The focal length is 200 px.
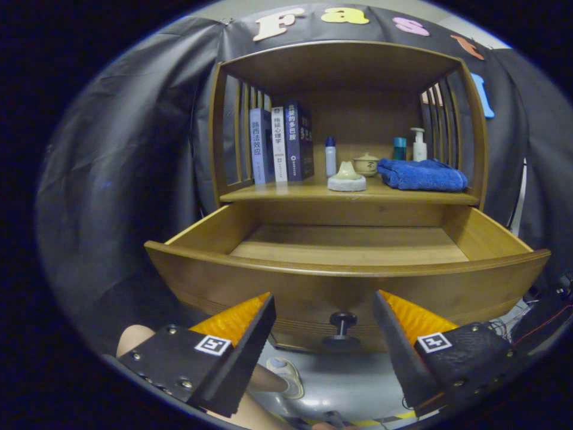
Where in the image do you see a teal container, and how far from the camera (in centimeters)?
(399, 148), 47.3 centimeters

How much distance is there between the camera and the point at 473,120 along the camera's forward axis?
197 mm

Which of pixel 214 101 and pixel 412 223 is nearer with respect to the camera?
pixel 214 101

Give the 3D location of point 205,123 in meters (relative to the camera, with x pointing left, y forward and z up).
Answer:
(0.365, 0.687, 0.435)

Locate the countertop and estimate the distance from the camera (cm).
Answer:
(310,192), 36.1 cm

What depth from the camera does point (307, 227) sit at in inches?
19.50

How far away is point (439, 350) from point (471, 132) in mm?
877

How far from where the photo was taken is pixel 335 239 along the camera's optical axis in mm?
412

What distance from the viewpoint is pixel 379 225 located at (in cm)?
44.2

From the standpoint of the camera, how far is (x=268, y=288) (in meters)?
0.156

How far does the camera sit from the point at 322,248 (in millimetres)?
388

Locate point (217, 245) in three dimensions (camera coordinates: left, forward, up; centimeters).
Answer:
(14.0, 37.1, -6.6)

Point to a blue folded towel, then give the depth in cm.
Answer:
(422, 175), 30.0 cm

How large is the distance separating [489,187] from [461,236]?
546 millimetres

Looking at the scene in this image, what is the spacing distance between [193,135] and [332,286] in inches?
33.56

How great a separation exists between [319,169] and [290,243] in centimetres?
36.4

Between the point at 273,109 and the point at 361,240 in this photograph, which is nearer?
the point at 361,240

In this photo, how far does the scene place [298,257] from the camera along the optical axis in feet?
1.206

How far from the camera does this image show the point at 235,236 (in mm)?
433

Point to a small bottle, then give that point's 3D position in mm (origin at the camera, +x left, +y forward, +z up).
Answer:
[330, 156], at (-123, 545, 199)

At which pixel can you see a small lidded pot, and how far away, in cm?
(366, 164), 49.8 cm
